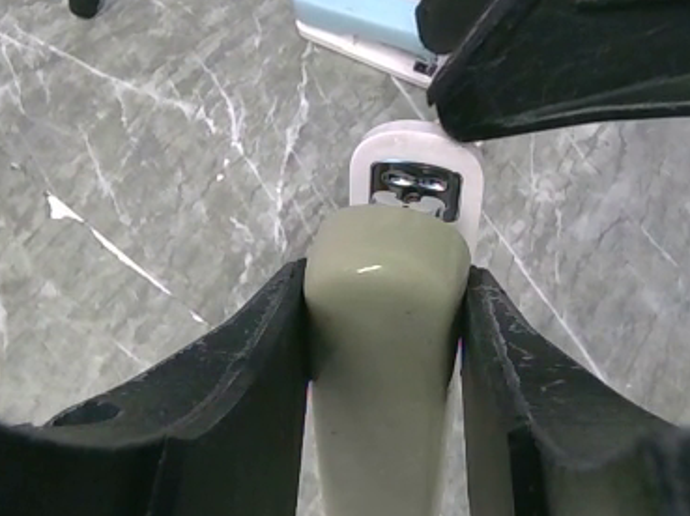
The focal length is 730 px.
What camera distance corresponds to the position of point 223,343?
0.105m

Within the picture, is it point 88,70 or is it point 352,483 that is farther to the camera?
point 88,70

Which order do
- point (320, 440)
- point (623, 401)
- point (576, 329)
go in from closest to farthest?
1. point (623, 401)
2. point (320, 440)
3. point (576, 329)

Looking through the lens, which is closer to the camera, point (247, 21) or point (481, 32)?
point (481, 32)

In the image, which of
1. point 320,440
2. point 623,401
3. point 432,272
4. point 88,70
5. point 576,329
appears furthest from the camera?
point 88,70

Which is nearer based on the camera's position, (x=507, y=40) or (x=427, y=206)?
(x=507, y=40)

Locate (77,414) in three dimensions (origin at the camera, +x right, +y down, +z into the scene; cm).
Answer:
(-2.8, 1.6, 8.1)

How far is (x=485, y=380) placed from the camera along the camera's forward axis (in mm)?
95

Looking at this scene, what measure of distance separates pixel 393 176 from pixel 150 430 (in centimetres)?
9.3

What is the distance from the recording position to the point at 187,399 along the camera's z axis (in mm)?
85

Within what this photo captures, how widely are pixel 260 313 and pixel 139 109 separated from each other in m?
0.371

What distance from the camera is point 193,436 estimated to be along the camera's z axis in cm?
7.3

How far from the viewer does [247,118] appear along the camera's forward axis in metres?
0.452

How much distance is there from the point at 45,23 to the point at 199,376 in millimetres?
461

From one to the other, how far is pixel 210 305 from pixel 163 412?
1.087 ft

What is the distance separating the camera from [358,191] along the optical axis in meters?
0.160

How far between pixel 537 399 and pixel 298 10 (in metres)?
0.409

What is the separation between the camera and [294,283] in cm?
13.5

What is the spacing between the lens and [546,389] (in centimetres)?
8.5

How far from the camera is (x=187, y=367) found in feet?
0.316

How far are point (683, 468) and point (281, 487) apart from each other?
9.1 centimetres

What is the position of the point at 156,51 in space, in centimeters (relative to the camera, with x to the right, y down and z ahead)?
(-12.1, -13.3, 47.4)

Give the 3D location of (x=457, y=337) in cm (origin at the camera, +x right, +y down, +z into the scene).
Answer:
(2.0, 1.4, 13.3)
